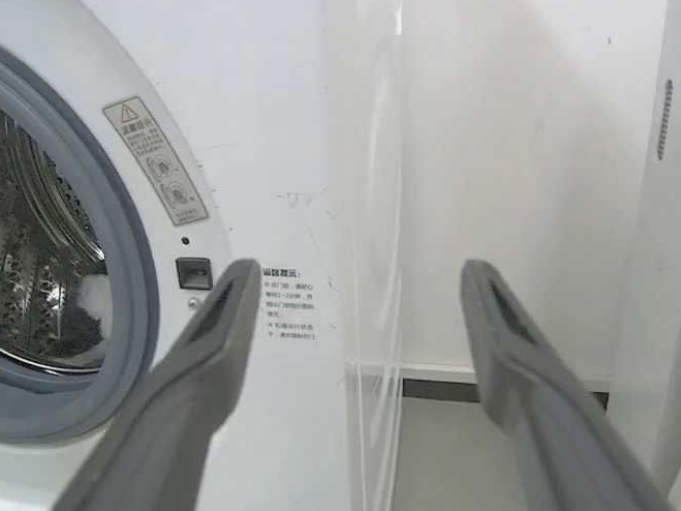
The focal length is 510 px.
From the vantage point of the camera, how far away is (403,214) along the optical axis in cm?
81.5

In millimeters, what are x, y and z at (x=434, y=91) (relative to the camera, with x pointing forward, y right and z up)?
(732, 137, 238)

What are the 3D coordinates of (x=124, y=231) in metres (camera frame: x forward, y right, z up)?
(0.331, -0.139, 0.016)

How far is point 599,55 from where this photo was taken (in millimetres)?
668

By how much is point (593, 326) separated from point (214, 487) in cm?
67.0

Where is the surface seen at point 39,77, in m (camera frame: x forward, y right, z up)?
(0.305, -0.180, 0.107)

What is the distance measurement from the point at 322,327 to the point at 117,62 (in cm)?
19.2

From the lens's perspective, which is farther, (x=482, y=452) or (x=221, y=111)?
(x=482, y=452)

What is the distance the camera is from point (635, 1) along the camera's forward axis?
636 mm

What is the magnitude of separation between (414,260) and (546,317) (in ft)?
0.763

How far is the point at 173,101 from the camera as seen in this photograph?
27.2 cm

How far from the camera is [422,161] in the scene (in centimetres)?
77.7

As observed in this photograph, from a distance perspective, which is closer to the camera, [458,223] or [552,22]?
[552,22]

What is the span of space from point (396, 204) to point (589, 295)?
0.369m

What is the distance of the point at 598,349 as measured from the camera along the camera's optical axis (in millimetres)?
828

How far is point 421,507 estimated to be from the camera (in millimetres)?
728

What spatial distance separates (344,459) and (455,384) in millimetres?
626

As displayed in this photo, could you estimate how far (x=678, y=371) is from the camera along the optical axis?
1.612 feet

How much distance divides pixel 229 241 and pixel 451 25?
0.548 m

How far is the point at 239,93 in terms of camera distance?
264 mm

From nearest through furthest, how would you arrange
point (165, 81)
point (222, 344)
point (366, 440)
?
point (222, 344), point (165, 81), point (366, 440)

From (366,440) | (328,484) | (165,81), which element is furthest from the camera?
(366,440)
